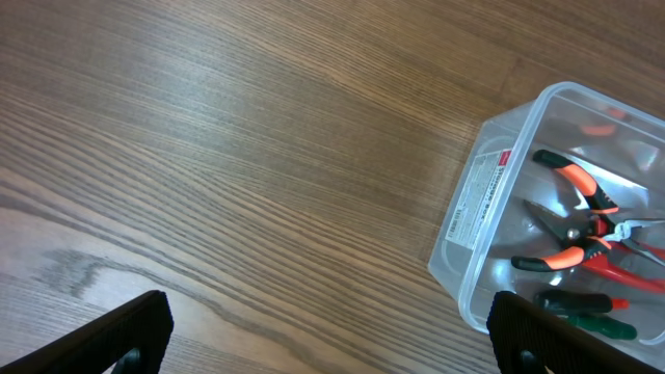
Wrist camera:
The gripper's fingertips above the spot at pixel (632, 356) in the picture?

yes

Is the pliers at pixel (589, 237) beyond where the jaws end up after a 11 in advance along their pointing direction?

no

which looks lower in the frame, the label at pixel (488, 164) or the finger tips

the finger tips

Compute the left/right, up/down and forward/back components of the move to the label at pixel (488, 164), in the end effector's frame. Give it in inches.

right 4.8 in, then down 1.0 in, then forward 6.8 in

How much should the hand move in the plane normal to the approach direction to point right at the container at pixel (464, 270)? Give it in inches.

right 3.8 in, then down 3.4 in

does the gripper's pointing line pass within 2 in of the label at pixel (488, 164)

no

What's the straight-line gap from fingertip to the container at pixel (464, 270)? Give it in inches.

7.0 in

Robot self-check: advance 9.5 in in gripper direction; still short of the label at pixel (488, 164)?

no

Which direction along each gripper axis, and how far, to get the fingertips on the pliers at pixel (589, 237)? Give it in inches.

right 9.8 in, then down 4.4 in, then forward 7.8 in

